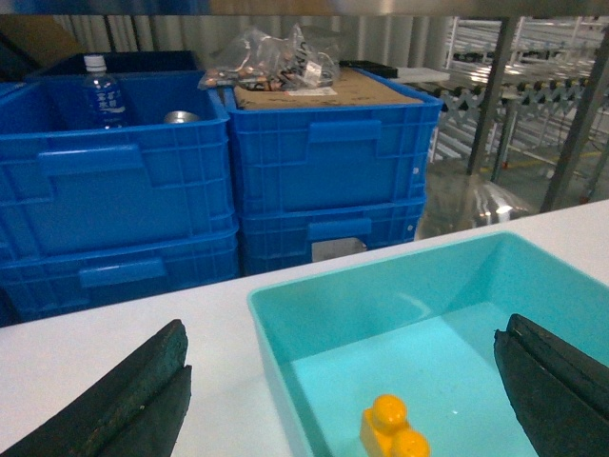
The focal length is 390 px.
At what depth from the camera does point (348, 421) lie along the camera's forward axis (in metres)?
0.34

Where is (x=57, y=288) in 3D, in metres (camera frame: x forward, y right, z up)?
(0.509, -0.342, -0.065)

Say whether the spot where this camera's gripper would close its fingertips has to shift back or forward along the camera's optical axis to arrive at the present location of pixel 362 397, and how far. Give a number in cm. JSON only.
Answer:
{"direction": "forward", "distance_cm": 26.6}

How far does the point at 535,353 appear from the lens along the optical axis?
0.290 ft

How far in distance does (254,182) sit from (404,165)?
0.24 meters

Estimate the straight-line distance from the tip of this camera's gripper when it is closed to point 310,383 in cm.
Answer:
30.4

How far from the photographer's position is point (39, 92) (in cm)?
69.3

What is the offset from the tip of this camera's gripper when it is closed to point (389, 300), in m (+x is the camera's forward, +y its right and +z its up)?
(0.319, 0.073, -0.044)

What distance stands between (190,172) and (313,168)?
0.587 feet

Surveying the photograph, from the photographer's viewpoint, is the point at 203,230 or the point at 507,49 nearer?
the point at 203,230

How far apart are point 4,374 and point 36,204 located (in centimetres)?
19.0

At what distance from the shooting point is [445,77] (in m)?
1.81

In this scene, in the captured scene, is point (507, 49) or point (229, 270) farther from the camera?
point (507, 49)

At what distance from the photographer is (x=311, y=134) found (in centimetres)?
53.1

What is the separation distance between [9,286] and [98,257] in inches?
4.60

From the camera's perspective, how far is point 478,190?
1.50 meters

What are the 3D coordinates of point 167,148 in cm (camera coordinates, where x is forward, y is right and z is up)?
(46.2, -17.6, 11.0)

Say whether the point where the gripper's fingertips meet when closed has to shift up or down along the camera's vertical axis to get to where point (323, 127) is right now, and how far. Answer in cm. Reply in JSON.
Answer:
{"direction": "up", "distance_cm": 17.7}

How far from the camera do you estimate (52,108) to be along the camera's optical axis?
734 mm

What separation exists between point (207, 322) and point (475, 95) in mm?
1687

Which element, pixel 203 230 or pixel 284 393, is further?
pixel 203 230

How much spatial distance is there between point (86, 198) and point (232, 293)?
8.36 inches

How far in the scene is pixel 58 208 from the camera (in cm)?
46.1

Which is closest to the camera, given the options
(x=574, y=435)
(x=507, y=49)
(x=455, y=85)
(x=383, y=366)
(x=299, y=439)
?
(x=574, y=435)

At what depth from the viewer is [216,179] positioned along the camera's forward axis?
1.658 feet

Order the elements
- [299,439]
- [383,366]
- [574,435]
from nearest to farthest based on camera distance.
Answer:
[574,435]
[299,439]
[383,366]

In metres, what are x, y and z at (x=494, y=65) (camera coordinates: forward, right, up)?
(1.359, 0.636, 0.619)
